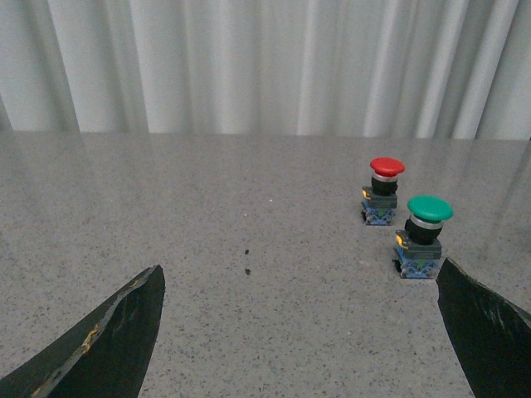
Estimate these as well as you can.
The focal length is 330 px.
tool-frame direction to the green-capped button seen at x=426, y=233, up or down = down
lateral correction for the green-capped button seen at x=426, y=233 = right
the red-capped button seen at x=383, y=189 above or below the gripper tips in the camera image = above
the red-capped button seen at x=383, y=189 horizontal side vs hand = right
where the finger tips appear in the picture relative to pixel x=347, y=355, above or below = above
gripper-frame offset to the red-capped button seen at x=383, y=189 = 12.7 cm to the right, 10.5 cm down, 25.6 cm forward
